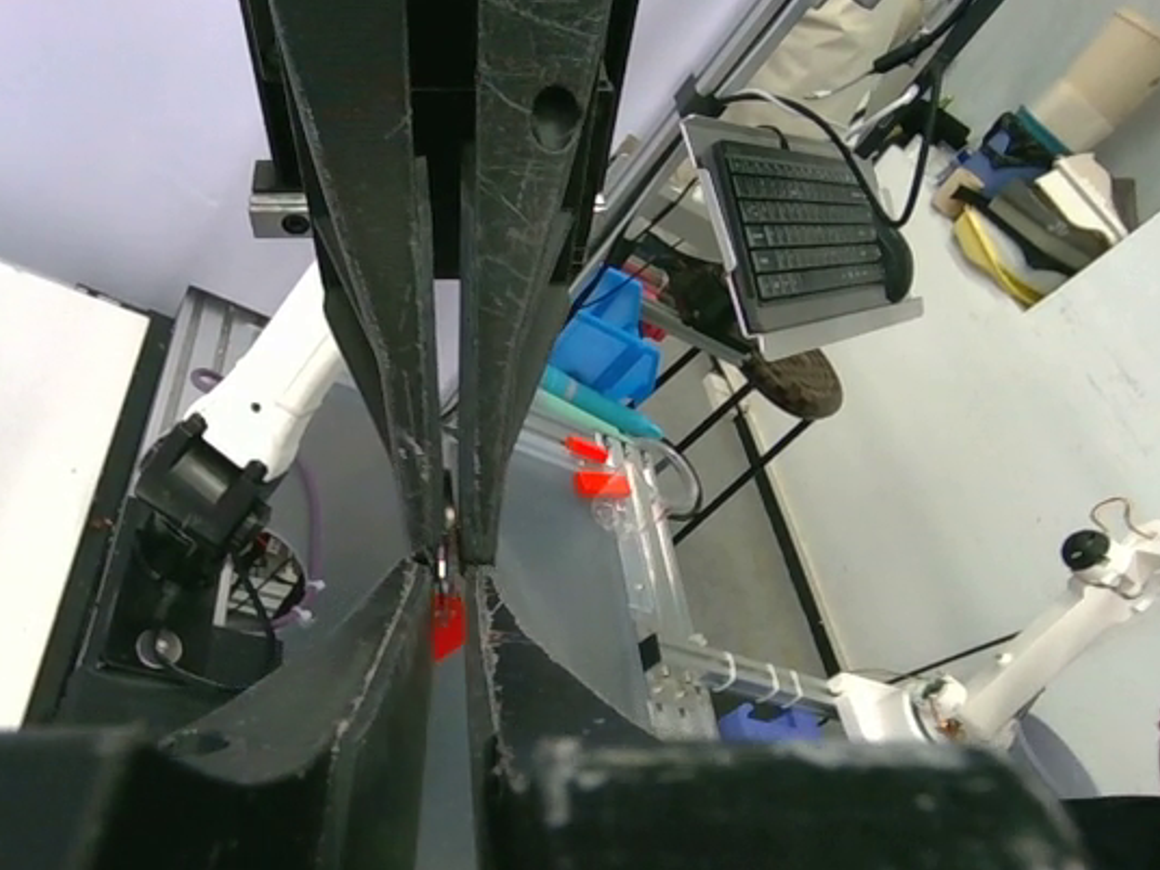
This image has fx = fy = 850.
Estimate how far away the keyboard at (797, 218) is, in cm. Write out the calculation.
Actual span ≈ 14.5 cm
Edges: (783, 150), (819, 319)
Span in pixels = √((819 - 783)² + (319 - 150)²) = 173 px
Depth = focal length · actual span / span in pixels = 850 · 14.5 / 173 = 71.2 cm
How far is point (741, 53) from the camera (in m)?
0.63
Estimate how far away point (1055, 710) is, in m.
1.92
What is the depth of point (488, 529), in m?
0.15
